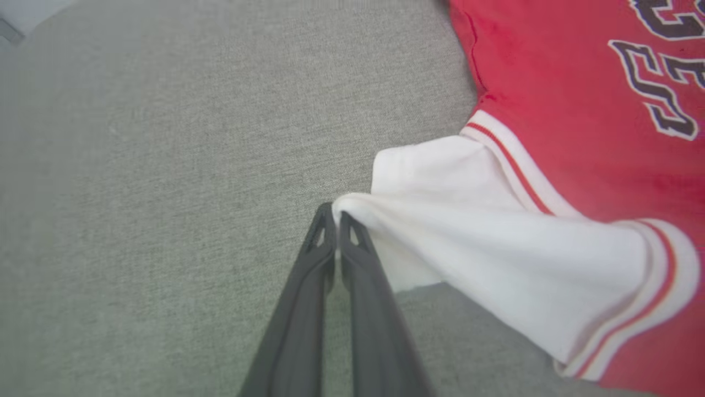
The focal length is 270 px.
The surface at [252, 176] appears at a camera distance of 14.4 centimetres.
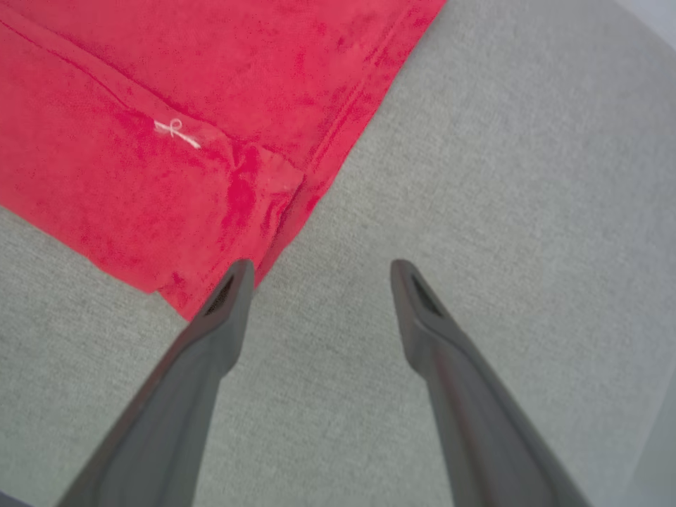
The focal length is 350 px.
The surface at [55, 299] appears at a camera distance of 16.7 centimetres.
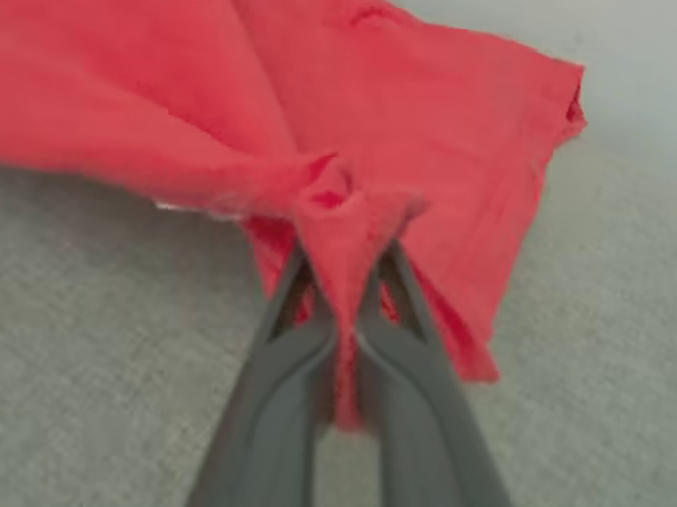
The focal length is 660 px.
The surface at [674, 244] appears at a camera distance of 26.6 centimetres.
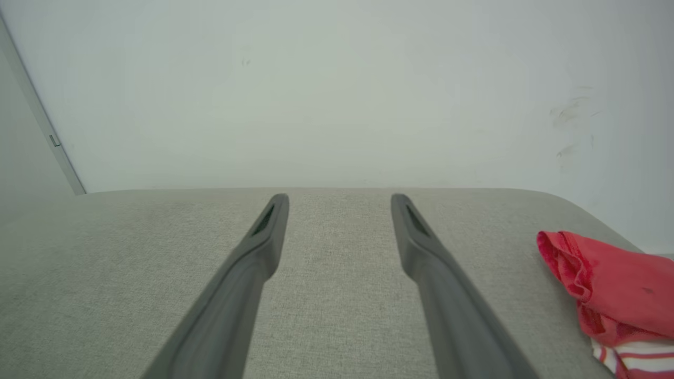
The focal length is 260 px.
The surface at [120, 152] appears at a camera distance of 76.3 centimetres.
